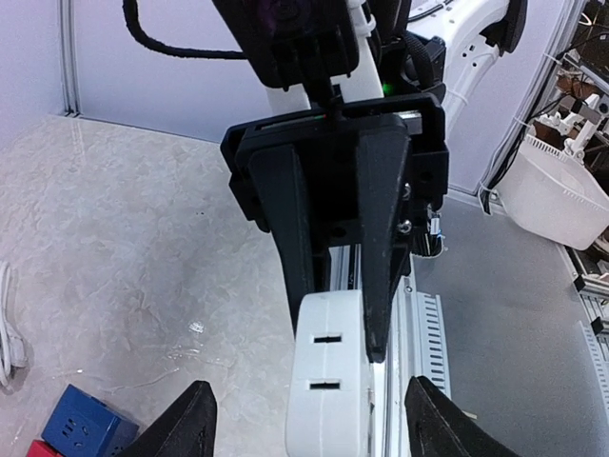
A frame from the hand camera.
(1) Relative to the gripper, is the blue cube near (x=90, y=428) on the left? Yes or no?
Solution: yes
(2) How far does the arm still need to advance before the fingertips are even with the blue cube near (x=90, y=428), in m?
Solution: 0.044
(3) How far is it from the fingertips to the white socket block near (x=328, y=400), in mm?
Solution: 31
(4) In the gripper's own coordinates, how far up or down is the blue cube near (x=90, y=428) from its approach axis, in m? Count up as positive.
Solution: -0.140
